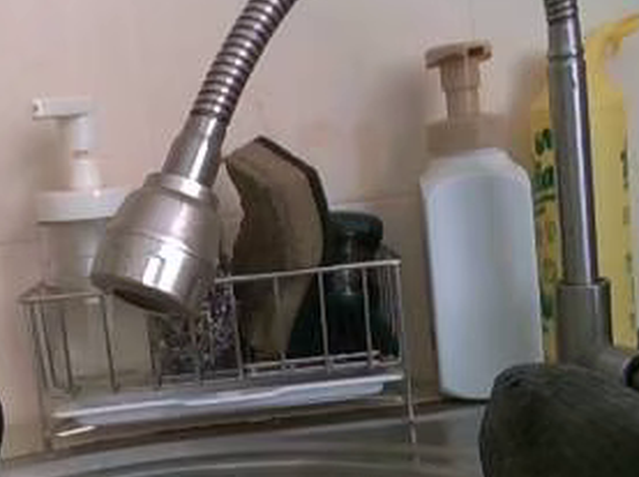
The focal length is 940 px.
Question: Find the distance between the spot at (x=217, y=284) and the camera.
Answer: Approximately 19.4 in.

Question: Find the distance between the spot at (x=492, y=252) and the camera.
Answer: Approximately 20.0 in.

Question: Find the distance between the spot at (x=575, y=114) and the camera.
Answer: Approximately 17.8 in.

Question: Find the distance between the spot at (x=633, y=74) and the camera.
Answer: Approximately 22.7 in.

